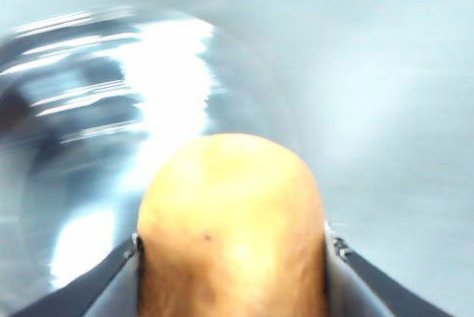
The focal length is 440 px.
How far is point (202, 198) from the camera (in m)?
0.11
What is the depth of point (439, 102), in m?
0.45
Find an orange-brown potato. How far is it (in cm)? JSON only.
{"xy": [232, 217], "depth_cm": 10.5}
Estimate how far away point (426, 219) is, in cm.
41.9
